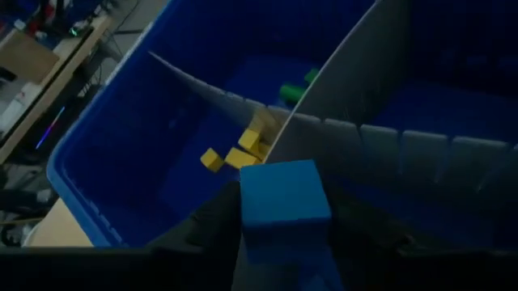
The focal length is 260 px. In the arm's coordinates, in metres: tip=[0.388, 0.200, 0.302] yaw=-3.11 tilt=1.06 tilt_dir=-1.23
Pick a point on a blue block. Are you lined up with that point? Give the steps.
Blue block: pixel (282, 194)
Spot straight below the gripper: (284, 193)
Gap right in the image ~ 0.005 m
Gap up in the image ~ -0.007 m
Image right, in the arm's axes = (cos(yaw), sin(yaw)) = (cos(-3.11), sin(-3.11)) = (-1.000, -0.032)
Image up, in the arm's axes = (-sin(yaw), cos(yaw)) = (0.032, -1.000)
Move = gap right * image right + gap up * image up = 0.005 * (-1.000, -0.032) + (-0.007) * (0.032, -1.000) = (-0.005, 0.007) m
Goal = tip + move = (0.388, 0.200) + (-0.005, 0.007) = (0.383, 0.207) m
Length of the move = sqrt((-0.005)**2 + 0.007**2) = 0.009 m
Lined up (within 0.02 m)? 0.009 < 0.02, so yes
